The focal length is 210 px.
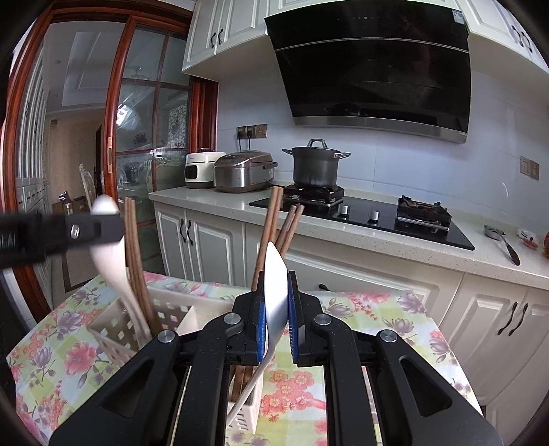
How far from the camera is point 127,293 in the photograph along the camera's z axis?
12.1 centimetres

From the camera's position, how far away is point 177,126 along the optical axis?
1350 millimetres

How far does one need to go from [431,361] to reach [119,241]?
1.403ft

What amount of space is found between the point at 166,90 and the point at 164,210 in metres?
0.912

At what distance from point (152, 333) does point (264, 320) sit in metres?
0.162

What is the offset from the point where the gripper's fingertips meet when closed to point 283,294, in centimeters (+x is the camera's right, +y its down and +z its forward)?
(0.3, -0.4, -3.0)

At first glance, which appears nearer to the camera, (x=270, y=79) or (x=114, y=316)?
(x=114, y=316)

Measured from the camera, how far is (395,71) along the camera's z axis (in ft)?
1.962

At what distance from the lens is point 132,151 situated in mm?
1093

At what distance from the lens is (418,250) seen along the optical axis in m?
0.443

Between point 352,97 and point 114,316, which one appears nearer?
point 114,316

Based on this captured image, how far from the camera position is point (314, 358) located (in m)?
0.066

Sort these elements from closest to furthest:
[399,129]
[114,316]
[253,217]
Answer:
[114,316] → [253,217] → [399,129]

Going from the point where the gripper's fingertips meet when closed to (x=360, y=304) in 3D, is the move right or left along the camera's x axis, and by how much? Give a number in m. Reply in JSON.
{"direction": "right", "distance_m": 0.173}

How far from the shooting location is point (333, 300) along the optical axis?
411 millimetres

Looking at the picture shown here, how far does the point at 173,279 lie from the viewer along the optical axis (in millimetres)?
455

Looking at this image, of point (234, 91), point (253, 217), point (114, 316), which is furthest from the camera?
point (234, 91)

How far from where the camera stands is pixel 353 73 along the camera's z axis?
27.78 inches

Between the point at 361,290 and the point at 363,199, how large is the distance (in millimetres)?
510

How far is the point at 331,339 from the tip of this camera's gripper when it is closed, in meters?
0.064

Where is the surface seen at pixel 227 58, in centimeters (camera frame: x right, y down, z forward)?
(-29.1, -101.0, 94.7)

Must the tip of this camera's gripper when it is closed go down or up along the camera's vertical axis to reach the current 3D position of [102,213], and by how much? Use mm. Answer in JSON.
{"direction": "up", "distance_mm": 44}

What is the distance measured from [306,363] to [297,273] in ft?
2.098

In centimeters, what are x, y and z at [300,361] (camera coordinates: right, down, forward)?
(0.9, 5.0, 6.7)

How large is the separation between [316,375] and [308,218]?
47.4cm

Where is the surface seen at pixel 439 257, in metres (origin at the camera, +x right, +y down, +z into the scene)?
(0.411, 0.077, 0.411)

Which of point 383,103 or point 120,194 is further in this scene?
point 120,194
